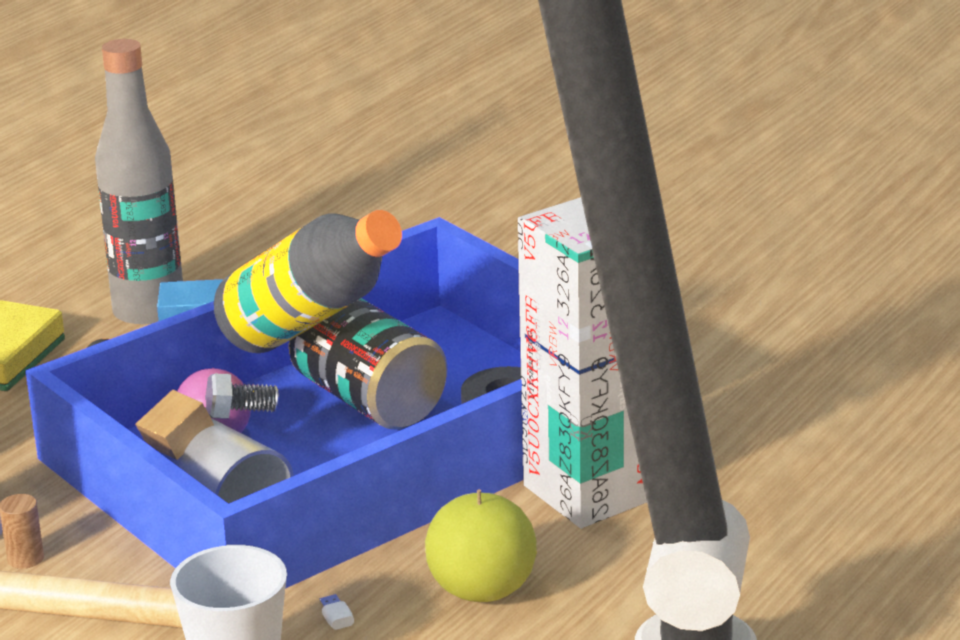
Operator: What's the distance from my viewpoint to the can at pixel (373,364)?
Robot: The depth is 5.8 feet.
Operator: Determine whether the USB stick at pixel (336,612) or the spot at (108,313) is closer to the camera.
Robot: The USB stick at pixel (336,612), I think.
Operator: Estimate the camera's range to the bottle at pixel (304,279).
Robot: Maybe 5.6 feet.
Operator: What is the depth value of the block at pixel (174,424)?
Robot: 5.5 feet or so.
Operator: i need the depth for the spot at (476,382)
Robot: Depth: 6.0 feet.
